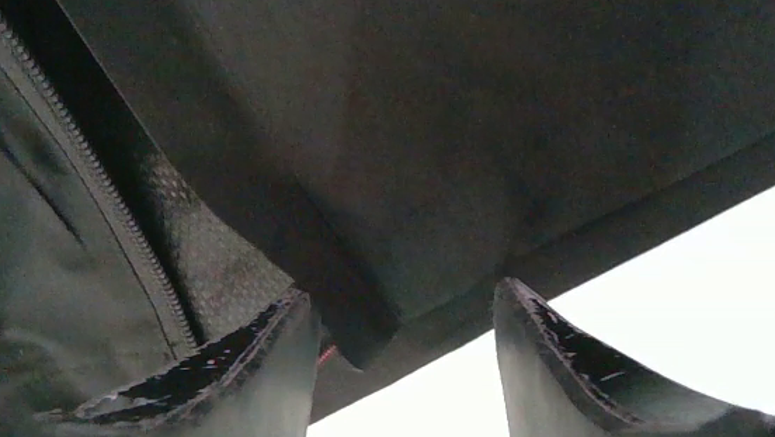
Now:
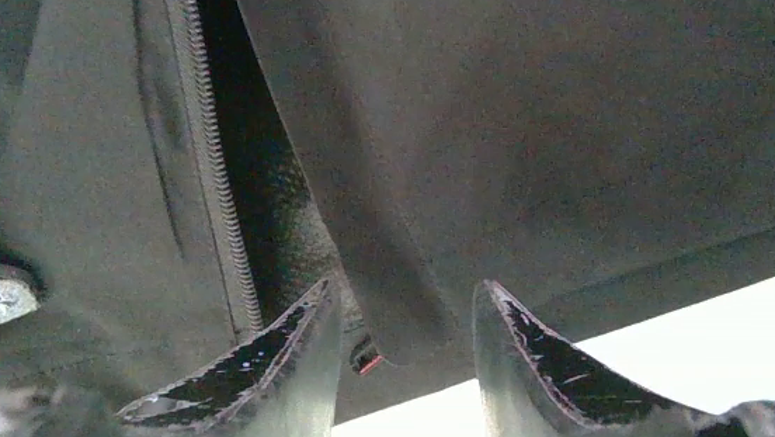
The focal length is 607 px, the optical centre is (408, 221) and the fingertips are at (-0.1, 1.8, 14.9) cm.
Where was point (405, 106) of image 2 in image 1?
[293, 76]
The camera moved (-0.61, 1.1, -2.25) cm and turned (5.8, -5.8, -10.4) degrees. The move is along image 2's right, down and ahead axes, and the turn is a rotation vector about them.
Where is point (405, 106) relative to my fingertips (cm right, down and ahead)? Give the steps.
Same point in image 1: (293, 76)
Lens distortion: small
Corrected for the turn = (293, 76) rotated by (-5.8, 5.8, 10.4) degrees = (379, 128)
Parallax in x = 379 - 405 = -26 px
Pixels from centre = 379 - 408 = -29 px
Depth = (focal length × move right - pixels from centre × move ahead) / parallax = (607 × (-0.61) - (-29) × (-2.25)) / (-26) = (-370.27 - 65.25) / (-26) = -435.52 / (-26) = 16.8 cm
Right of the camera = (x - centre x) × depth / focal length = (405 - 408) × 16.8 / 607 = -0.1 cm
Down from the camera = (y - centre y) × depth / focal length = (106 - 221) × 16.8 / 607 = -3.2 cm
From the fingertips = (right, down, depth) - fingertips = (-0.1, -3.2, 16.8) - (-0.1, 1.8, 14.9) = (0.0, -5.0, 1.9) cm
Between the fingers? no
